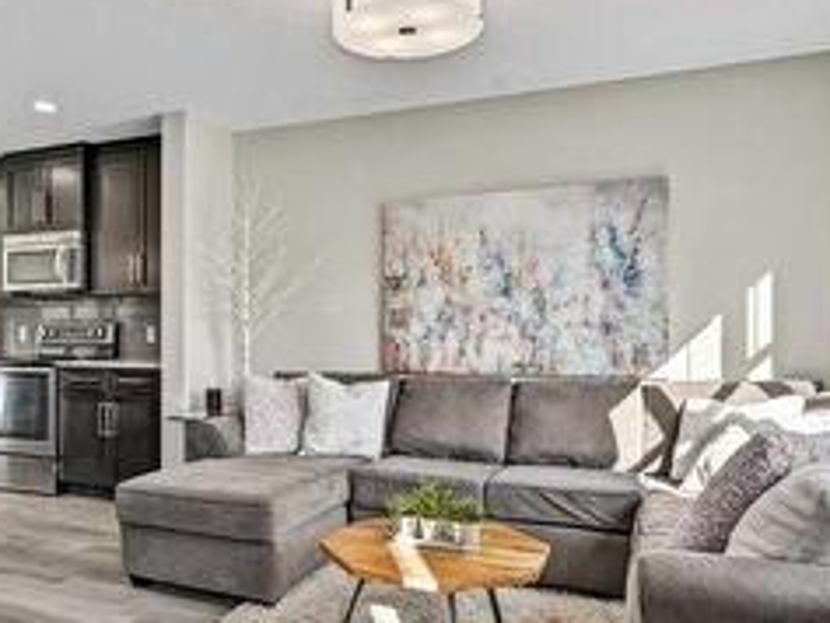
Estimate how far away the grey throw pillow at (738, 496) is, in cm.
185.2
